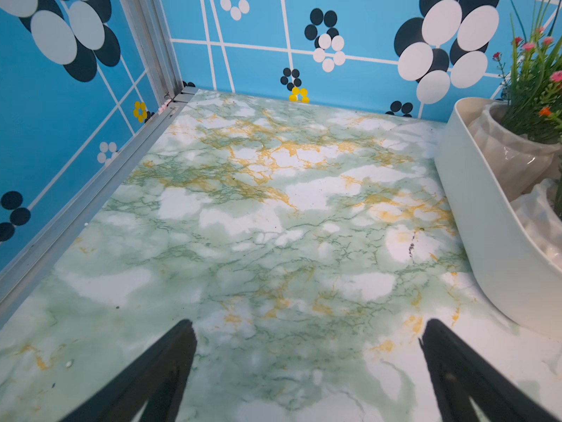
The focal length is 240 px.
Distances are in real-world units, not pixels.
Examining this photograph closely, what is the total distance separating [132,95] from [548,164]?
0.552m

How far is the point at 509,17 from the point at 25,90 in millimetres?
611

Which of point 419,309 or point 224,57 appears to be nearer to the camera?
point 419,309

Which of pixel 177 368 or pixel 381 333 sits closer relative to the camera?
pixel 177 368

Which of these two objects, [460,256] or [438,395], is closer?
[438,395]

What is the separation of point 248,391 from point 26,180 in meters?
0.296

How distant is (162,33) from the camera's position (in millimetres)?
389

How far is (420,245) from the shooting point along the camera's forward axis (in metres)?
0.235

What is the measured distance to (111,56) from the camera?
340 millimetres

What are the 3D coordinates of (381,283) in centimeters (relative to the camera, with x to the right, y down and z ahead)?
(9.4, 6.2, 21.1)

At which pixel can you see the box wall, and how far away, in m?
(495,255), 0.179 m

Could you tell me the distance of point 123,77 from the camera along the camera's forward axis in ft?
1.196

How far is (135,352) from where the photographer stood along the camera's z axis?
0.183m

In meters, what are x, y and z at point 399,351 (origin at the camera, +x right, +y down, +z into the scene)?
(0.093, 0.102, 0.179)

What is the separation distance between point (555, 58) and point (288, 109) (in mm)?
315

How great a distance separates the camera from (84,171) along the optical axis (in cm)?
32.9

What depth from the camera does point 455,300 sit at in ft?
0.664

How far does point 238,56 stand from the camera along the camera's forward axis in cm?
40.3
